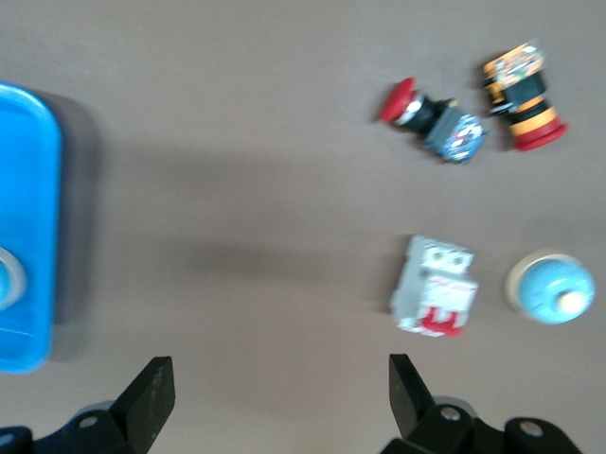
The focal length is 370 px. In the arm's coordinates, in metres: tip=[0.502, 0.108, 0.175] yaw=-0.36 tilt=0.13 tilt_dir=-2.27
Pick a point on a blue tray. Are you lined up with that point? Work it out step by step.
Blue tray: at (30, 136)
Where the gripper would land: (300, 246)
Error right in the image: about -0.234 m
Error up in the image: about 0.101 m
Image right, in the arm's axes = (cos(yaw), sin(yaw)) = (cos(-0.36), sin(-0.36)) = (0.936, -0.352)
Image up, in the arm's axes = (-sin(yaw), cos(yaw)) = (0.352, 0.936)
Move = error right * image right + error up * image up = -0.234 * (0.936, -0.352) + 0.101 * (0.352, 0.936) = (-0.183, 0.177) m
Target = tip + move = (0.502, 0.108) + (-0.183, 0.177) = (0.319, 0.285) m
Distance to move = sqrt((-0.183)^2 + 0.177^2) = 0.255 m
Lined up (within 0.02 m)? 0.255 >= 0.02, so no
